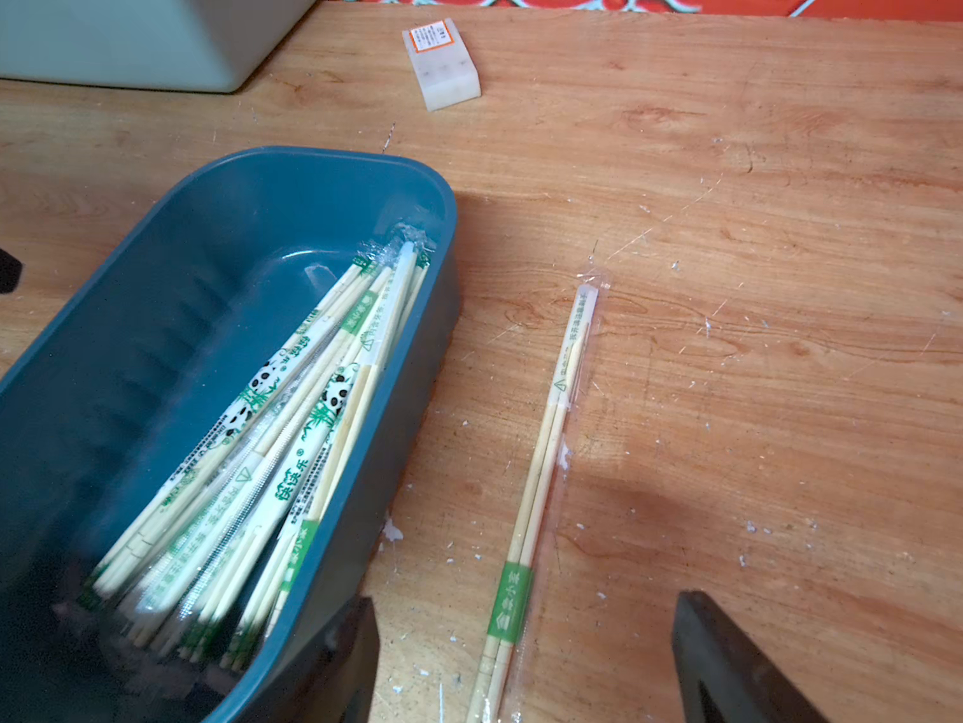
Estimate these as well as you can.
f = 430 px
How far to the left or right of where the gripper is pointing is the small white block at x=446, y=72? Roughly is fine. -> 7 centimetres to the left
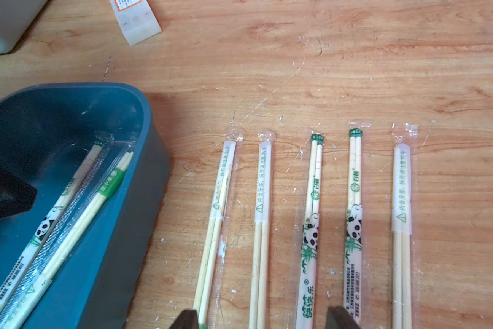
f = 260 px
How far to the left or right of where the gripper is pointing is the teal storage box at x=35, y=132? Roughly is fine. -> 22 centimetres to the left
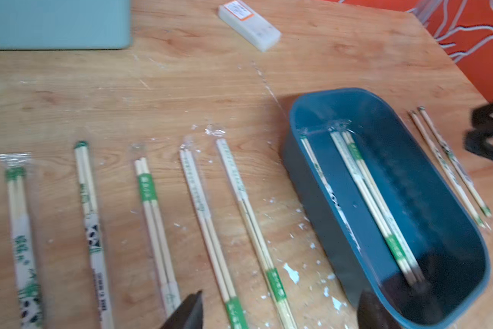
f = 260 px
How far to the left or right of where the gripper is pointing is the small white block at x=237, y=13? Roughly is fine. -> 6 centimetres to the left
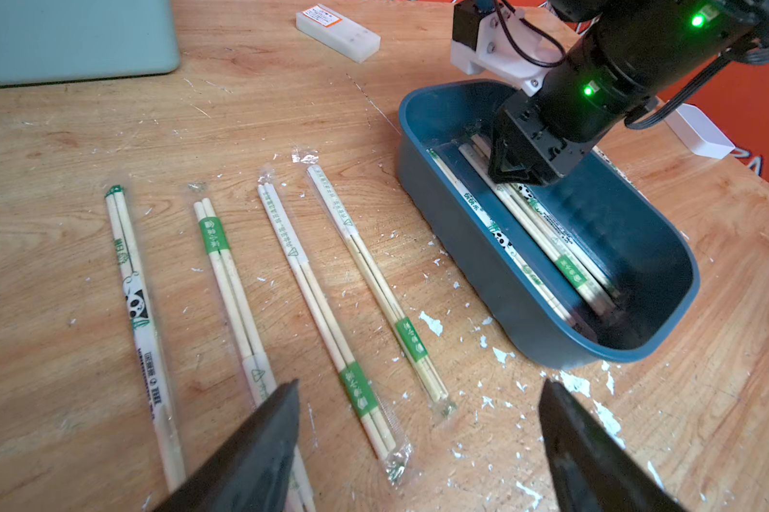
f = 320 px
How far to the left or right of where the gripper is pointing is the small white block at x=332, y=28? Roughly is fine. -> 10 centimetres to the left
